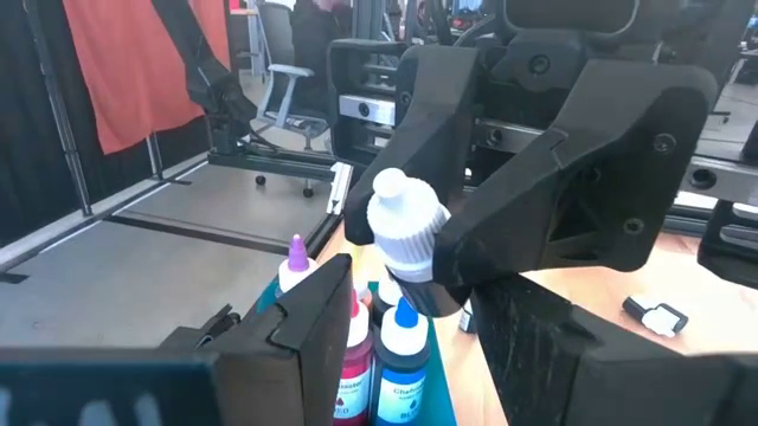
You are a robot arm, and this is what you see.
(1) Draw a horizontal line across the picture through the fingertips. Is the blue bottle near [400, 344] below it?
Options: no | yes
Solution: yes
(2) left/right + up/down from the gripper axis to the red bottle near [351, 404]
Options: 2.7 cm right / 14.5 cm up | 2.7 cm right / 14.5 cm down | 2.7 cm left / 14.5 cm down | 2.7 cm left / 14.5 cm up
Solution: 2.7 cm left / 14.5 cm down
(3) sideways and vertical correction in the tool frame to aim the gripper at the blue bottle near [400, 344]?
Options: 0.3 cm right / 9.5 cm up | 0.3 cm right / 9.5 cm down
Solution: 0.3 cm right / 9.5 cm down
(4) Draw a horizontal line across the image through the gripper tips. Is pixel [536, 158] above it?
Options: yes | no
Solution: yes
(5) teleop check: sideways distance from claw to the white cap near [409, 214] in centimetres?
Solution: 0.3 cm left
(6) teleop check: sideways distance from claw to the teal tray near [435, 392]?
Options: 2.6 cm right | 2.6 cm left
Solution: 2.6 cm right
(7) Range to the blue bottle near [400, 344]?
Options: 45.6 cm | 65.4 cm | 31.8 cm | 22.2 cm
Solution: 22.2 cm
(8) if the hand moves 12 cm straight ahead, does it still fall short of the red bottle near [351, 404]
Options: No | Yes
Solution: No
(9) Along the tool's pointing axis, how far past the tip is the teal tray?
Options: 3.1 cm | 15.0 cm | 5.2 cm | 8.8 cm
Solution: 8.8 cm
